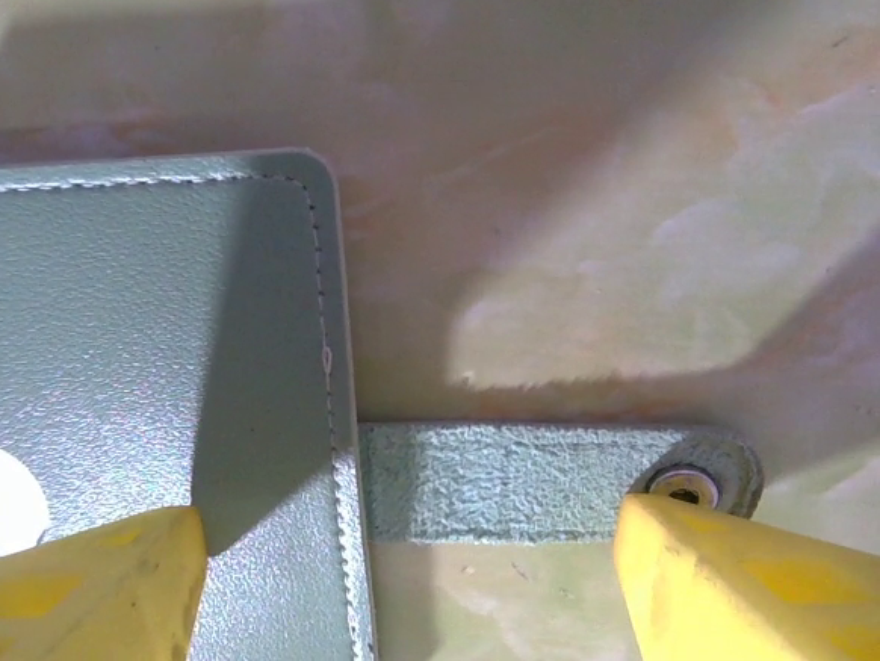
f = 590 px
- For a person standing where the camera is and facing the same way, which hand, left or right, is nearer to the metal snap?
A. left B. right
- B.
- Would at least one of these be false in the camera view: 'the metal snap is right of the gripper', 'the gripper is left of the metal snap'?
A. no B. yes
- A.
